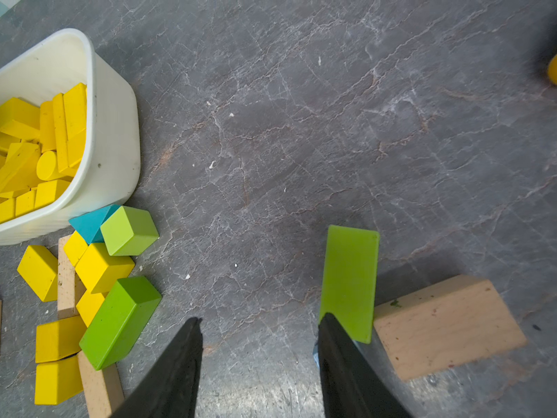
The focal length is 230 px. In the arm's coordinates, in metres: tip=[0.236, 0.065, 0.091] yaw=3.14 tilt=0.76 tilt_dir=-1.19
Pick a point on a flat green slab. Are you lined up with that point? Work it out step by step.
Flat green slab: at (350, 282)
Spot straight below the gripper: (296, 302)
Gap right in the image ≈ 0.037 m
Gap up in the image ≈ 0.017 m
Image right, in the arm's axes = (cos(yaw), sin(yaw)) = (cos(3.14), sin(3.14)) = (-1.000, 0.002)
Image up, in the arm's axes = (-sin(yaw), cos(yaw)) = (-0.002, -1.000)
Move = gap right × image right + gap up × image up = 0.037 × (-1.000, 0.002) + 0.017 × (-0.002, -1.000) = (-0.037, -0.017) m
New position = tip + move = (0.236, 0.065) + (-0.037, -0.017) = (0.199, 0.048) m
Distance to move = √((-0.037)² + (-0.017)²) = 0.041 m
Lined up (within 0.02 m)? 0.041 ≥ 0.02, so no
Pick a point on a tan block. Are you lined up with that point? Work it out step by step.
Tan block: at (446, 325)
Spot straight below the gripper: (296, 302)
Gap right in the image ≈ 0.082 m
Gap up in the image ≈ -0.002 m
Image right, in the arm's axes = (cos(yaw), sin(yaw)) = (cos(3.14), sin(3.14)) = (-1.000, 0.002)
Image up, in the arm's axes = (-sin(yaw), cos(yaw)) = (-0.002, -1.000)
Move = gap right × image right + gap up × image up = 0.082 × (-1.000, 0.002) + (-0.002) × (-0.002, -1.000) = (-0.082, 0.002) m
New position = tip + move = (0.236, 0.065) + (-0.082, 0.002) = (0.154, 0.067) m
Distance to move = √((-0.082)² + 0.002²) = 0.082 m
Lined up (within 0.02 m)? 0.082 ≥ 0.02, so no
